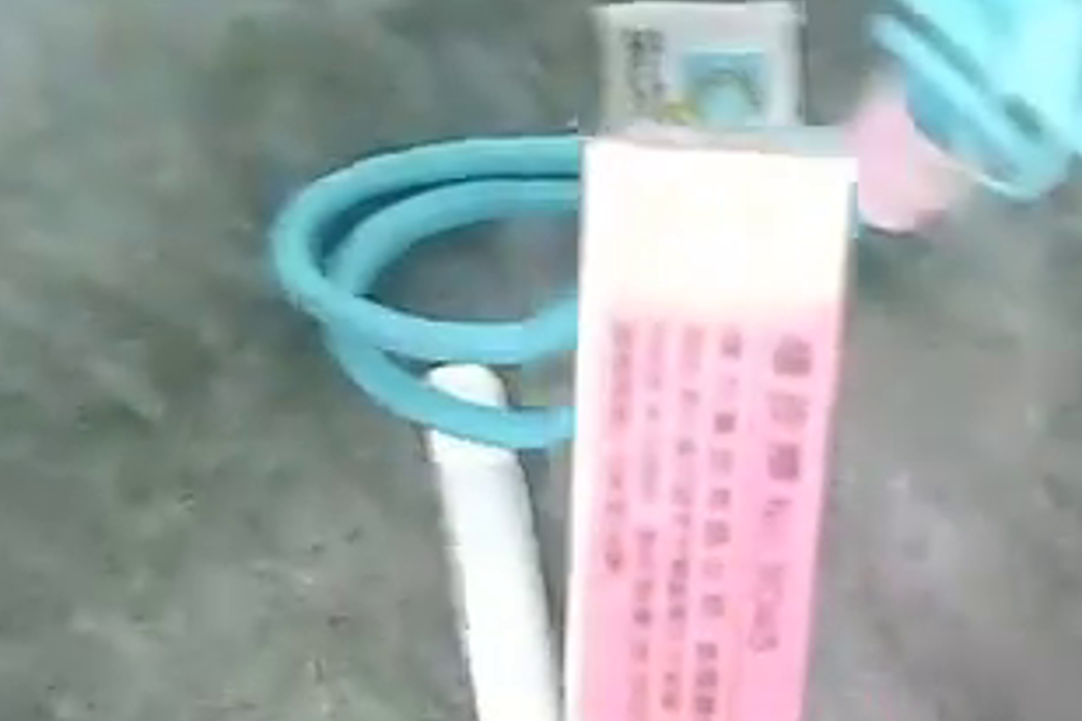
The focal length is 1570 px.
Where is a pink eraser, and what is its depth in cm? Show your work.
Pixel: (719, 250)
Endpoints: (571, 565), (813, 577)
Size in pixels = √((813 − 571)² + (577 − 565)²) = 242 px
True size ≈ 1.7 cm
Depth = focal length × true size ÷ size in pixels = 1570 × 1.7 ÷ 242 = 11.0 cm
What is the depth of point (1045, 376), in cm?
25.0
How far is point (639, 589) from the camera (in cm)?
11.4
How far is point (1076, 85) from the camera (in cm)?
15.4
